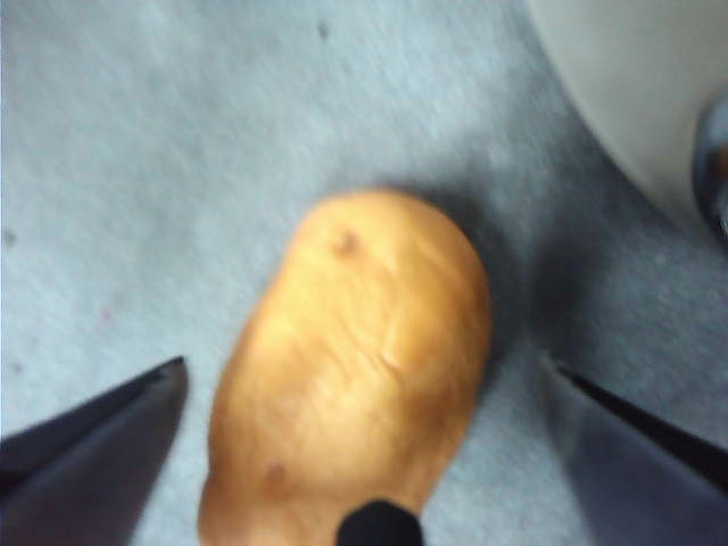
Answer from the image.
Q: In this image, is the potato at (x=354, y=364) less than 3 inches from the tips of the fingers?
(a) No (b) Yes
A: (b) Yes
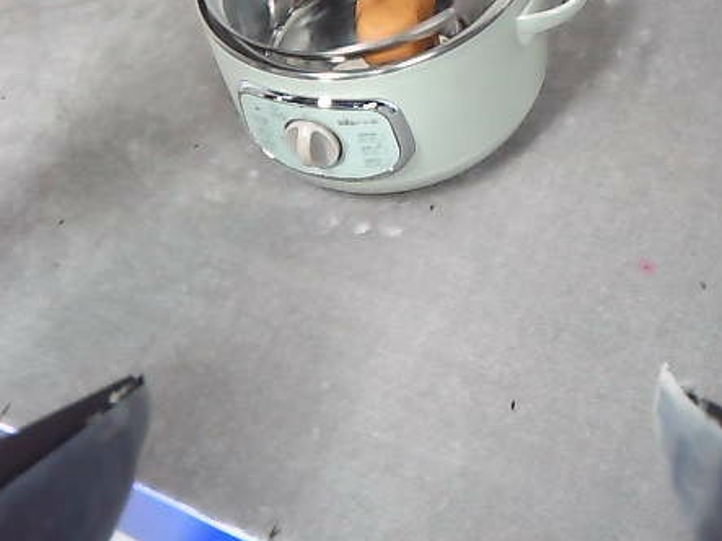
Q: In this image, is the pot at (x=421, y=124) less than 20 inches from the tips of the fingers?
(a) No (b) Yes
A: (b) Yes
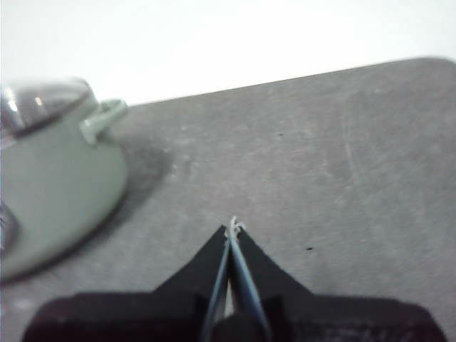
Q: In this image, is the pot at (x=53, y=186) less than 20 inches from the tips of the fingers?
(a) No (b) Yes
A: (b) Yes
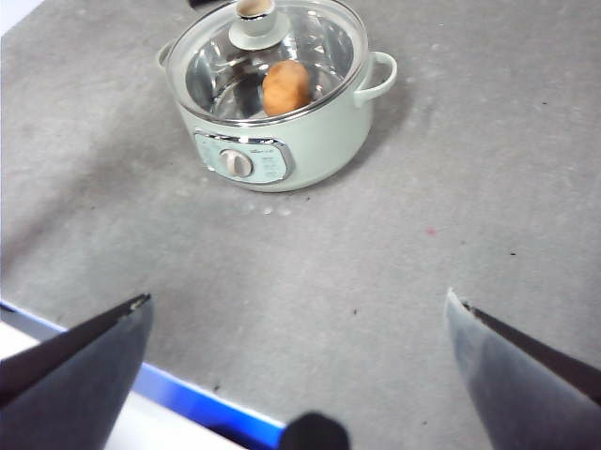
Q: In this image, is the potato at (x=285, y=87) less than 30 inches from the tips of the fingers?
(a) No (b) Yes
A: (b) Yes
